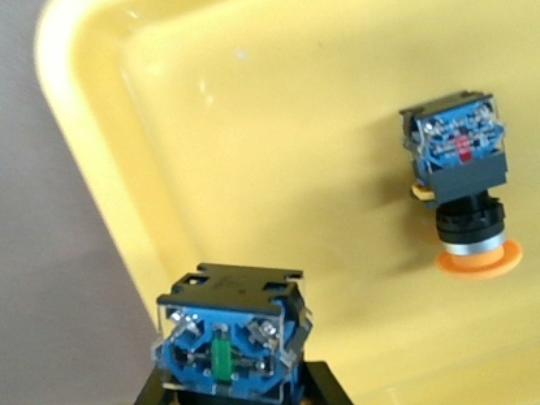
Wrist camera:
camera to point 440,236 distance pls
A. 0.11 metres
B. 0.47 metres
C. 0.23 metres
C
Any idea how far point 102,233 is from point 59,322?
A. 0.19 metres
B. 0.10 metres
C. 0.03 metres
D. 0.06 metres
D
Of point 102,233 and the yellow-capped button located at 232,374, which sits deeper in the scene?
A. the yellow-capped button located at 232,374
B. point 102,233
B
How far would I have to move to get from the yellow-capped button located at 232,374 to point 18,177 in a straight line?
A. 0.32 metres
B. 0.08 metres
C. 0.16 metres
C
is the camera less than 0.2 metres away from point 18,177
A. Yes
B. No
B
